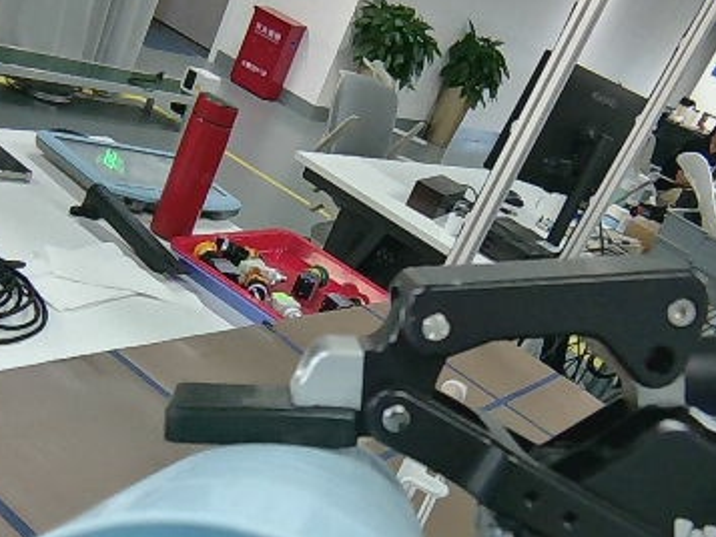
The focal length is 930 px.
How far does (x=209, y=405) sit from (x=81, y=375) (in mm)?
694

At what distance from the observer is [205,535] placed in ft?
0.620

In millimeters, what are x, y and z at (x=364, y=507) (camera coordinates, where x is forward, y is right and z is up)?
(153, 1, -40)

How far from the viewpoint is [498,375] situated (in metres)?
1.285

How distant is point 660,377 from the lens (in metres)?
0.184

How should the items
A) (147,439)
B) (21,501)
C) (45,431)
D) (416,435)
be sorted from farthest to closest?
(147,439), (45,431), (21,501), (416,435)

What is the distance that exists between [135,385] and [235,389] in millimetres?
698

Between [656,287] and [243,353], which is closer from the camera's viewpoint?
[656,287]

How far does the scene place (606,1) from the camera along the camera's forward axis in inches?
52.76

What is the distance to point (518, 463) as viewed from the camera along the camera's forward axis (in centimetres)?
17.6

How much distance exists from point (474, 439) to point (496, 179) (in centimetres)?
125.1

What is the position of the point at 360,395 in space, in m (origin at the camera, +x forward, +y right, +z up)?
(0.180, 0.000, -0.025)

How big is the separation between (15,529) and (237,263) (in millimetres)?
780

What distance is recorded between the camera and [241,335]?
104.3 cm

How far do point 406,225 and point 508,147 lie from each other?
2.619ft

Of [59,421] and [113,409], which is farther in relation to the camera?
[113,409]

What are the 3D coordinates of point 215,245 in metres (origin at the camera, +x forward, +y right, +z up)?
(1.389, -0.211, 0.033)

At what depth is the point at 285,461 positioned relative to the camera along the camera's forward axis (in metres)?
0.163

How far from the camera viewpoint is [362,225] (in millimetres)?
2289

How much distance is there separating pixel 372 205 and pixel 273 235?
694 millimetres

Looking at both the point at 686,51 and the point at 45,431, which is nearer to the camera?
the point at 45,431

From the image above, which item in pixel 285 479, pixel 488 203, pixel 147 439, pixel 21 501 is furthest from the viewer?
pixel 488 203

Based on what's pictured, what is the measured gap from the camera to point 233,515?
0.430 feet
